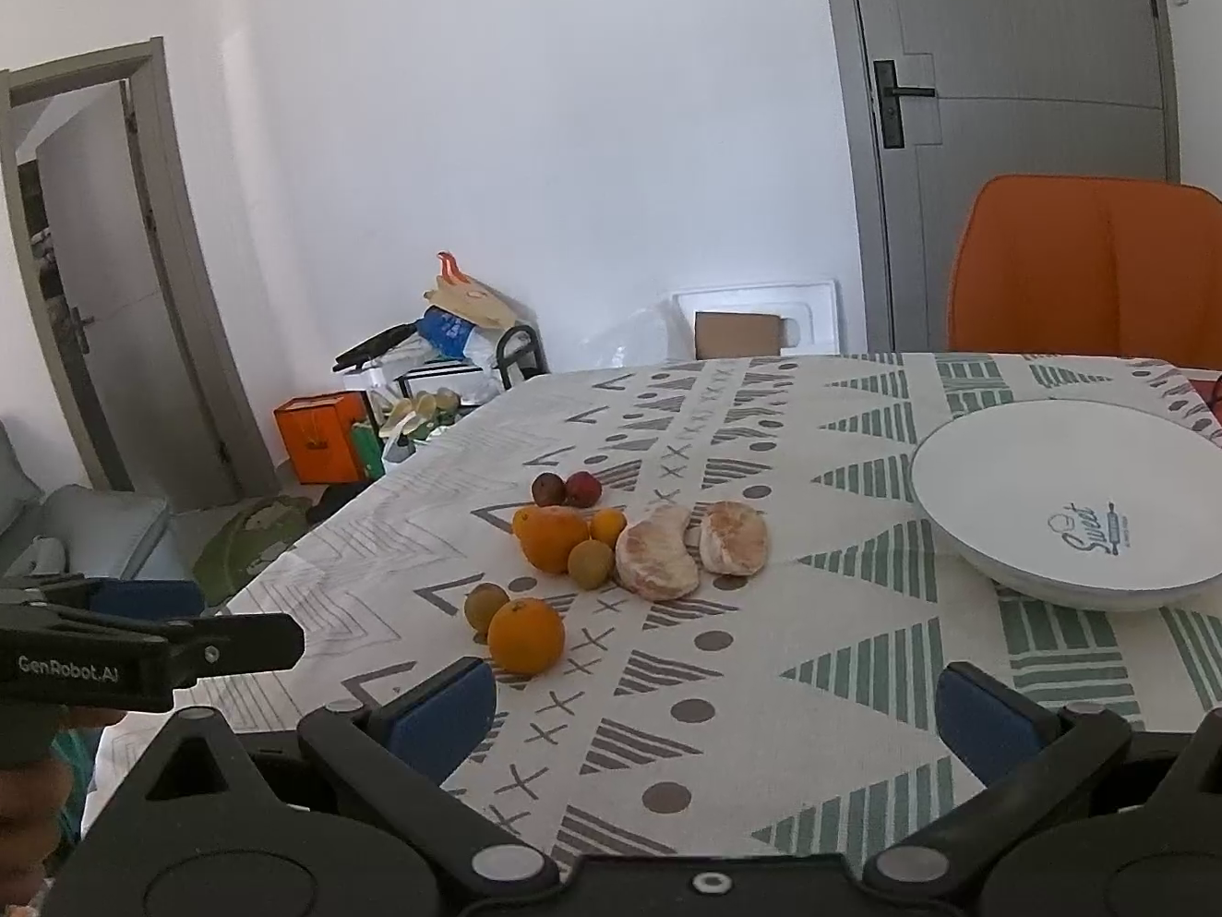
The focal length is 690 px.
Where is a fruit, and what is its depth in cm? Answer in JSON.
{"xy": [525, 633], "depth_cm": 31.2}
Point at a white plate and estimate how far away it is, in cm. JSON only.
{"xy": [1079, 504], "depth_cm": 36.5}
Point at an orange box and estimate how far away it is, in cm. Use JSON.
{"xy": [315, 421], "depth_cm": 226.4}
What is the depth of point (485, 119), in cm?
175.5
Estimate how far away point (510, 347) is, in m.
1.936
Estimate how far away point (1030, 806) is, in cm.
6.3
